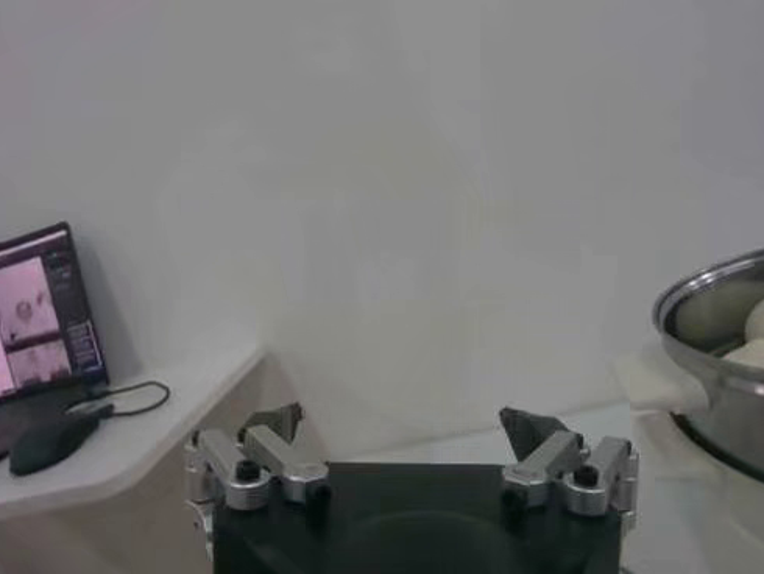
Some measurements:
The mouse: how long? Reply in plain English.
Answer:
I make the mouse about 11.2 centimeters.
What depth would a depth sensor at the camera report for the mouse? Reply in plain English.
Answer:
It's about 51.0 centimeters away.
